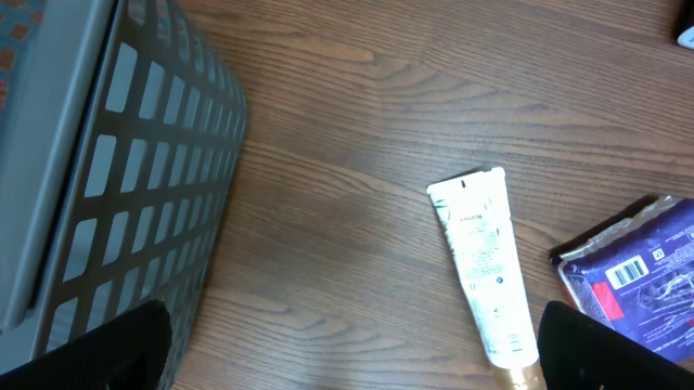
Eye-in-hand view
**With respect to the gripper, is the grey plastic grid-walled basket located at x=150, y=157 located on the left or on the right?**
left

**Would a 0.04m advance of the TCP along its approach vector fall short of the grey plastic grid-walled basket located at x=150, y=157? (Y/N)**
Y.

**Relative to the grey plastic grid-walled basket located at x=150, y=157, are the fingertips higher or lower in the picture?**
Lower.

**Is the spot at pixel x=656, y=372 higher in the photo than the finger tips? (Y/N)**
N.

